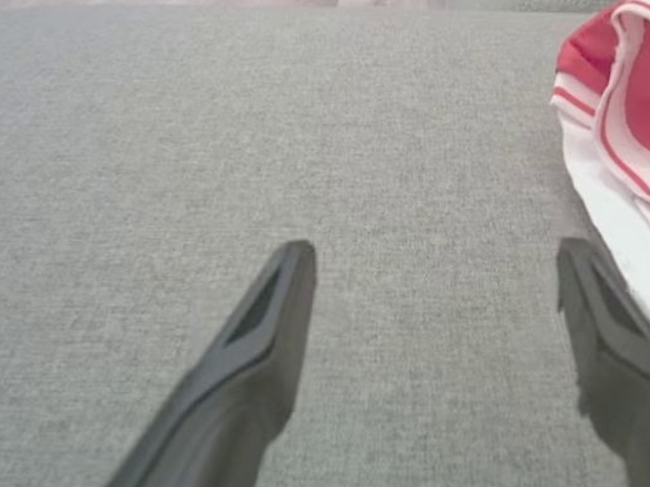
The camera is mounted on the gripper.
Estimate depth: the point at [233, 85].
30.1cm
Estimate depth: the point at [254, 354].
8.2cm
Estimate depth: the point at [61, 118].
28.9cm
